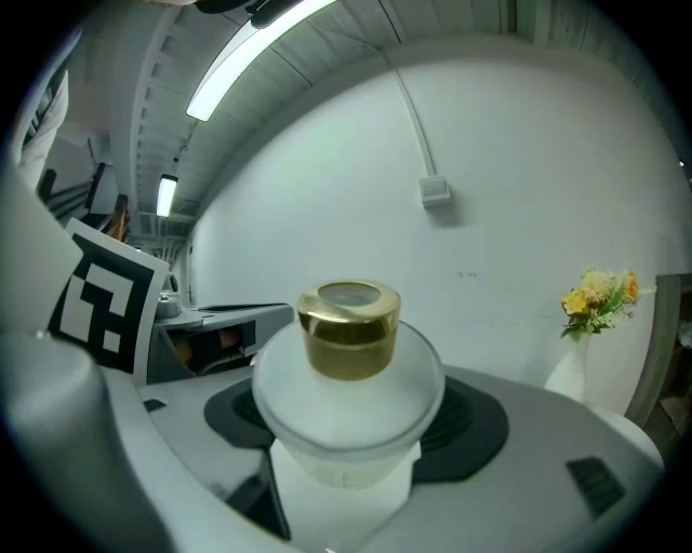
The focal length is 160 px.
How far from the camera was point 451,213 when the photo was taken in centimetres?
43.7

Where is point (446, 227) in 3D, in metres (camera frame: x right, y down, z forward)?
(0.298, -0.159, 0.448)

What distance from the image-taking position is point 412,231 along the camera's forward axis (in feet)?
1.644

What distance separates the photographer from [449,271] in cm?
44.7

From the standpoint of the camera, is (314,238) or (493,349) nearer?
(493,349)

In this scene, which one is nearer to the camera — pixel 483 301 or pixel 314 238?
pixel 483 301

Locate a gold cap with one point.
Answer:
[348,328]

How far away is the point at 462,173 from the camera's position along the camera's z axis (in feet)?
1.340

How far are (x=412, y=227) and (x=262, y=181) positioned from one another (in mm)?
1064

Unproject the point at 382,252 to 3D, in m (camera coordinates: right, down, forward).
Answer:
(0.114, -0.093, 0.554)

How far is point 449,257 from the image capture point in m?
0.447

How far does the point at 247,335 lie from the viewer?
0.110 m

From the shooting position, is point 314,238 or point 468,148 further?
point 314,238

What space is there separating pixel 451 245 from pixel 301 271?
623 mm

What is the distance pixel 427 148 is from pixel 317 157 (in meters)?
0.530

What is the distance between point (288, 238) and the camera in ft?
2.625

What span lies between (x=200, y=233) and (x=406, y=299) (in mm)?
2771

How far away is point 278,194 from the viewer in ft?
2.804
